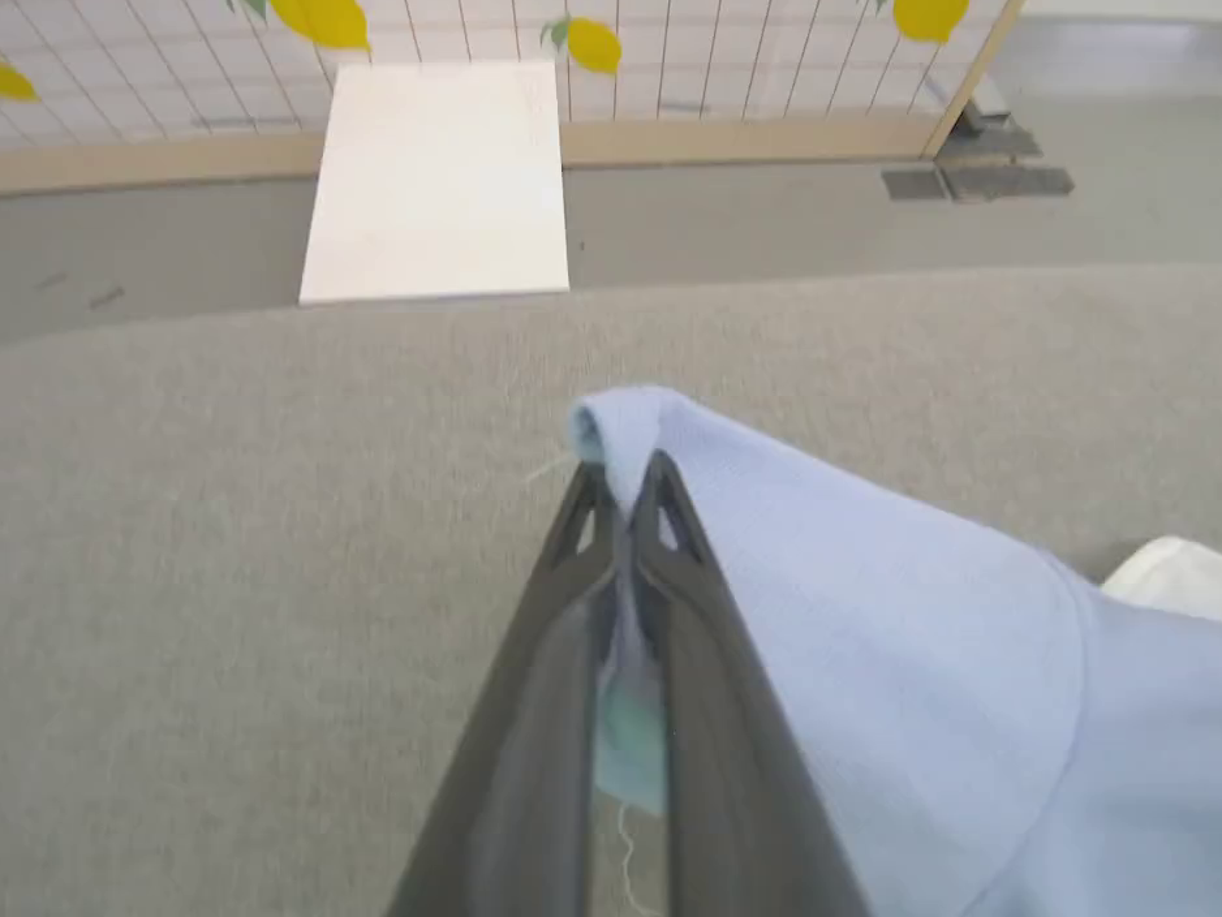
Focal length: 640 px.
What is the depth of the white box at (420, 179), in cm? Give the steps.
Physical size ≈ 22.5 cm
Edge pixels: (316, 185), (562, 172)
Apparent size = √((562 − 316)² + (185 − 172)²) = 246 px
Depth = focal length × physical size ÷ apparent size = 640 × 22.5 ÷ 246 = 58.5 cm
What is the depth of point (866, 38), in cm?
64.9
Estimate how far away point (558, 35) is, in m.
0.625
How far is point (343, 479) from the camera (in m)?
0.225
